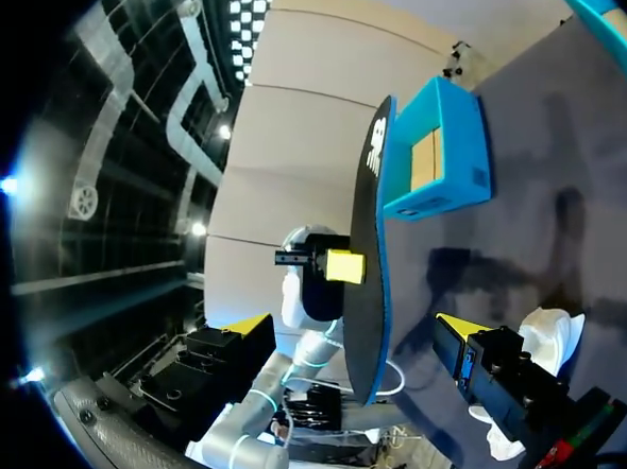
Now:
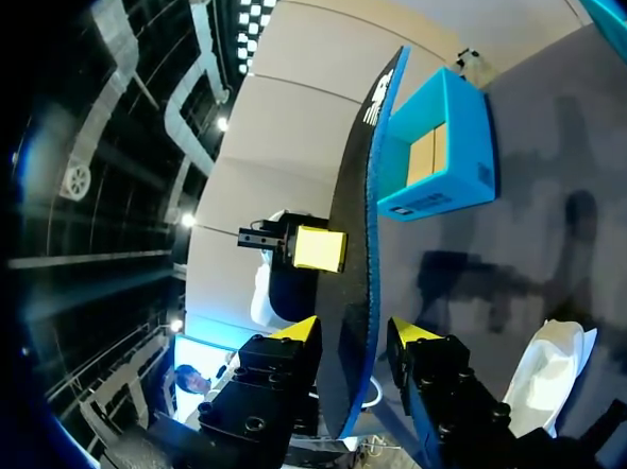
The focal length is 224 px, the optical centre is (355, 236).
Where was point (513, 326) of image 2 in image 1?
[512, 314]
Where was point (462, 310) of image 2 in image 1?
[467, 301]
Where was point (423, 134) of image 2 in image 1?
[423, 136]
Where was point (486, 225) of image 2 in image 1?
[484, 223]
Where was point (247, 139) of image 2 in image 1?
[253, 148]
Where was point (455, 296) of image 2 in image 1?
[460, 289]
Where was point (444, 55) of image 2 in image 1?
[439, 48]
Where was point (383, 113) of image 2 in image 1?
[381, 169]
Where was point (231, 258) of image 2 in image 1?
[248, 264]
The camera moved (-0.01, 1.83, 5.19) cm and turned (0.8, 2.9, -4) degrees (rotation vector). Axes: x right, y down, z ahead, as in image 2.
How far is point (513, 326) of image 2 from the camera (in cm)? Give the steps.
Same point in image 1: (512, 314)
Lens distortion: too large to triangulate
Estimated depth ≈ 27.8 cm
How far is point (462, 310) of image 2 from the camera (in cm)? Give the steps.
Same point in image 1: (467, 301)
Lens distortion: too large to triangulate
Estimated depth ≈ 40.0 cm
